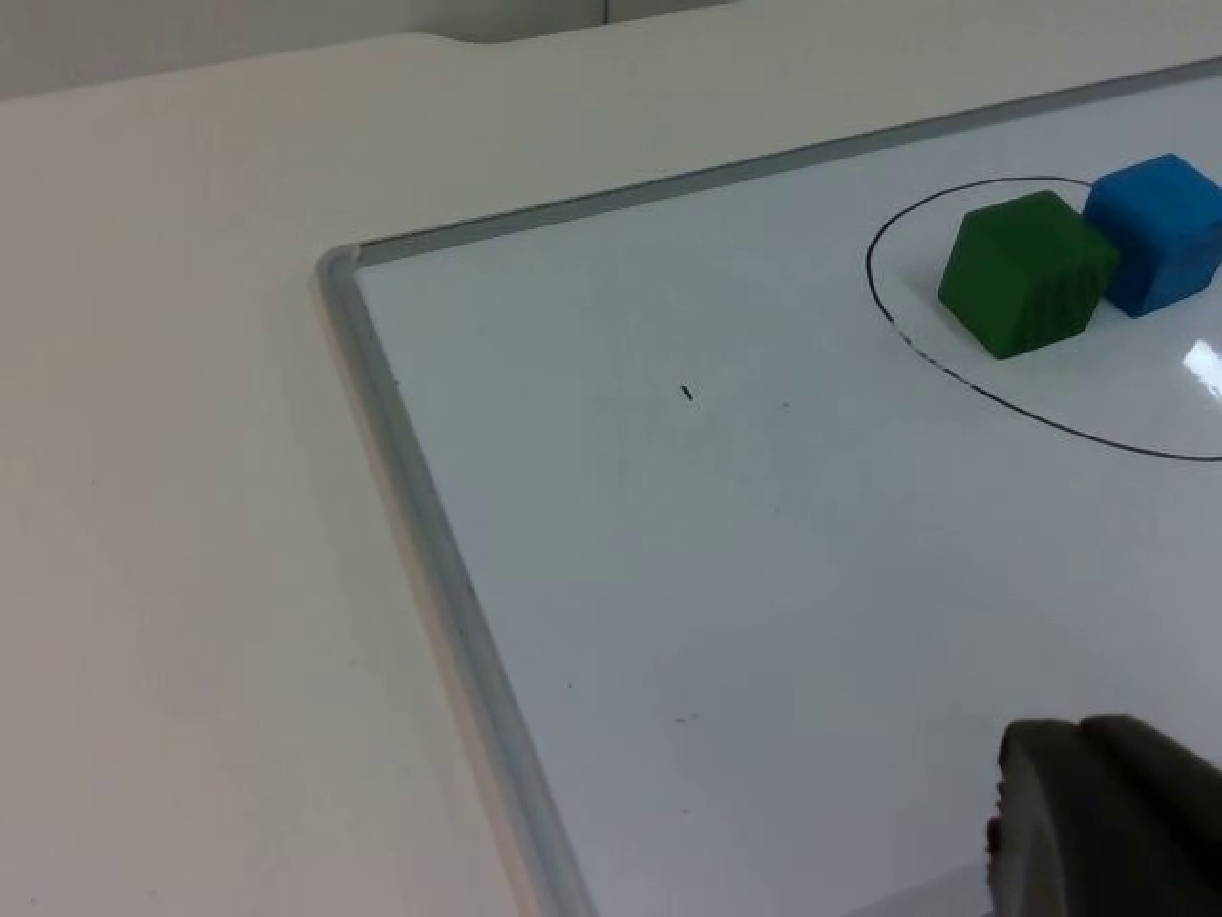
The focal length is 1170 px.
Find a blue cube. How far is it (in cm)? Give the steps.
Position in the image: (1156, 209)
Edge pixels: (1139, 165), (1183, 298)
Apparent size = sqrt((1183 - 1139)**2 + (298 - 165)**2) = 140 px
Actual size ~ 6.6 cm
Distance from the camera = focal length * actual size / apparent size = 1170 * 6.6 / 140 = 55.2 cm
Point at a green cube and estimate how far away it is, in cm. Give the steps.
Position in the image: (1028, 272)
Edge pixels: (967, 214), (1082, 329)
Apparent size = sqrt((1082 - 967)**2 + (329 - 214)**2) = 163 px
Actual size ~ 7.7 cm
Distance from the camera = focal length * actual size / apparent size = 1170 * 7.7 / 163 = 55.3 cm
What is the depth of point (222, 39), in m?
0.69
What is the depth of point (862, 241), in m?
0.60
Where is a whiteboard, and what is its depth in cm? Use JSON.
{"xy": [770, 543], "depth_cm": 47.2}
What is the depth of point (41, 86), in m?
0.67
